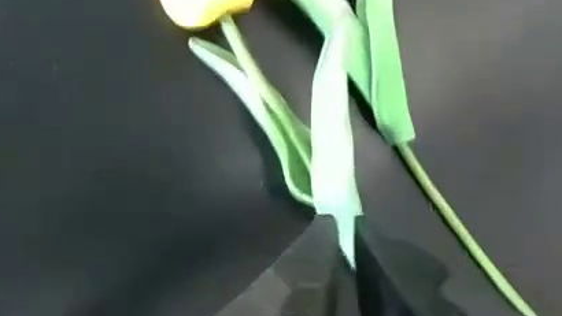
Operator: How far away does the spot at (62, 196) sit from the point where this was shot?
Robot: 16.6 cm
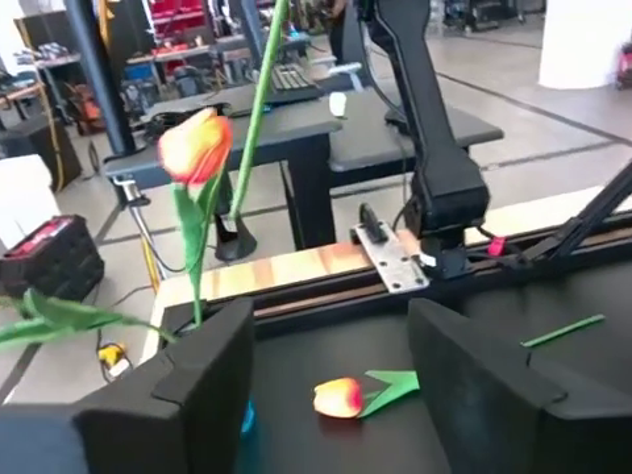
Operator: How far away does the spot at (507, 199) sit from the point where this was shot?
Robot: 252.7 cm
